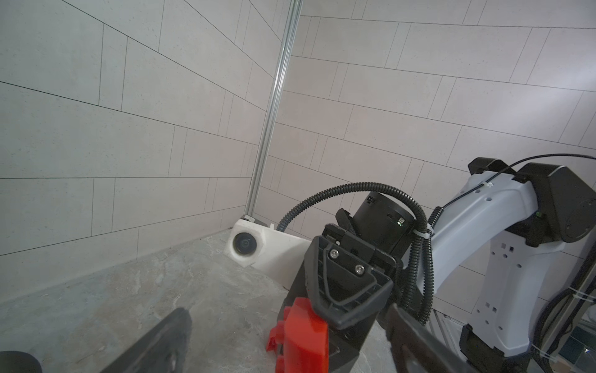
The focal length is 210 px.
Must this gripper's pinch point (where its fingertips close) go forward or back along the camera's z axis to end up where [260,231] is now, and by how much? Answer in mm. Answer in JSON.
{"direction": "forward", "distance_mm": 109}

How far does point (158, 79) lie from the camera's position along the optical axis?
424mm

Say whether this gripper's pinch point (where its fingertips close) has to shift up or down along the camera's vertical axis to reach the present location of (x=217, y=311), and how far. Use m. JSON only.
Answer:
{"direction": "down", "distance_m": 0.171}

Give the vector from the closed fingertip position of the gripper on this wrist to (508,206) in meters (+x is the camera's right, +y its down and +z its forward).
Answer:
(0.271, -0.038, 0.162)

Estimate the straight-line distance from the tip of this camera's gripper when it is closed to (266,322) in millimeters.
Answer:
394

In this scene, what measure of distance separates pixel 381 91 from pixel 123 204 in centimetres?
75.9

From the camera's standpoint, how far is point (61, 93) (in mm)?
318

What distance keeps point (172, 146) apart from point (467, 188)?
57.3cm

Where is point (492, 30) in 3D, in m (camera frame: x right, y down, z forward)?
(0.539, -0.411, 0.554)

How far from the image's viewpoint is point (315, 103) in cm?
75.2

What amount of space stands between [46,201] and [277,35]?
710mm

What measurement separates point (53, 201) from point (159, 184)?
0.566 feet

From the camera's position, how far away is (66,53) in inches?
12.24

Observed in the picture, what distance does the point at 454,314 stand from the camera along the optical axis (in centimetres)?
64.0

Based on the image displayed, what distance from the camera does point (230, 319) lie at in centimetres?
41.6

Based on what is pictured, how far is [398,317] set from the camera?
8.3 centimetres

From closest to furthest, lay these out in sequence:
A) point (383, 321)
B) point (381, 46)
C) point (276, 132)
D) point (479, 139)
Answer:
1. point (383, 321)
2. point (479, 139)
3. point (381, 46)
4. point (276, 132)

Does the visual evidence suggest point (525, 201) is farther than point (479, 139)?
No

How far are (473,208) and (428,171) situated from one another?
0.430 meters

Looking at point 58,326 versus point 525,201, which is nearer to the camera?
point 525,201

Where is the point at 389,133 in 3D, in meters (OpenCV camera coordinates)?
(0.321, -0.187, 0.669)

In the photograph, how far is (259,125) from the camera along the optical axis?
0.758 meters

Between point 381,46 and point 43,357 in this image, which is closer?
point 43,357

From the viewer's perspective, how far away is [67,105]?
12.85 inches

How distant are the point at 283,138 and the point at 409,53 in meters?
0.467

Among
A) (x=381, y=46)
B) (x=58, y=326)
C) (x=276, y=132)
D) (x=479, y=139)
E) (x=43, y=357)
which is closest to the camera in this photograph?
(x=43, y=357)

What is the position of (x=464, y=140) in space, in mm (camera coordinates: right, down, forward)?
(504, -147, 599)
